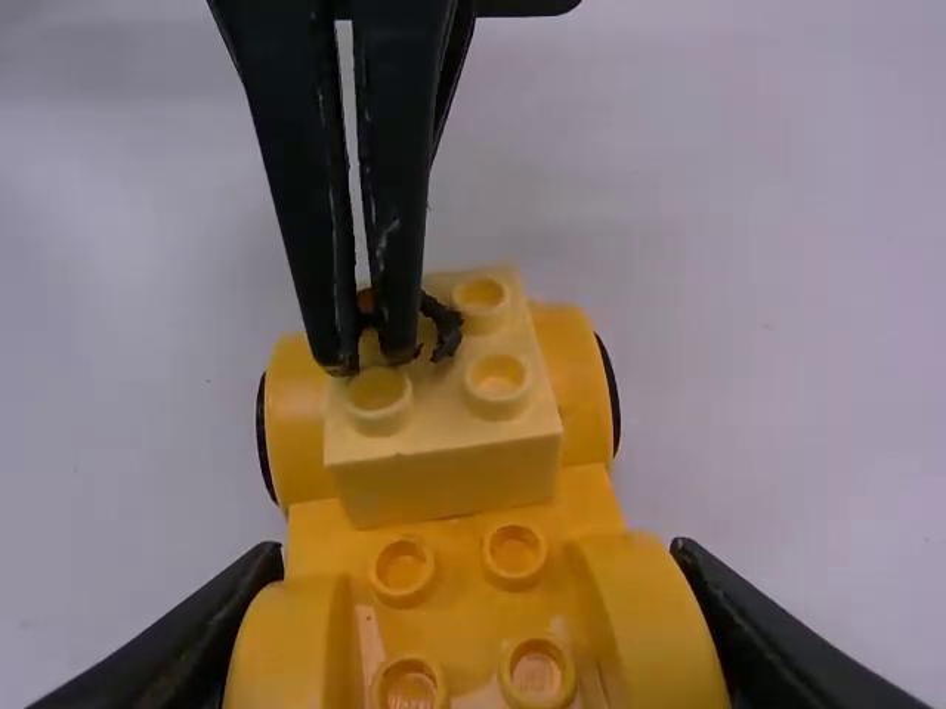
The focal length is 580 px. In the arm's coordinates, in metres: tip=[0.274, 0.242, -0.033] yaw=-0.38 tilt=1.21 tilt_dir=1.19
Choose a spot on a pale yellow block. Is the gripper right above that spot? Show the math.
Pale yellow block: at (445, 489)
Where the gripper would land: (479, 573)
Offset right in the picture: about -0.004 m
Offset up in the picture: about 0.006 m
Picture right, in the arm's axes = (cos(yaw), sin(yaw)) = (cos(-0.38), sin(-0.38)) = (0.929, -0.371)
Picture up, in the arm's axes = (-sin(yaw), cos(yaw)) = (0.371, 0.929)
Move = offset right * picture right + offset up * picture up = -0.004 * (0.929, -0.371) + 0.006 * (0.371, 0.929) = (-0.001, 0.007) m
Target = tip + move = (0.274, 0.242) + (-0.001, 0.007) = (0.273, 0.249) m
Length of the move = sqrt((-0.001)^2 + 0.007^2) = 0.007 m
Lined up (within 0.02 m)? 0.007 < 0.02, so yes
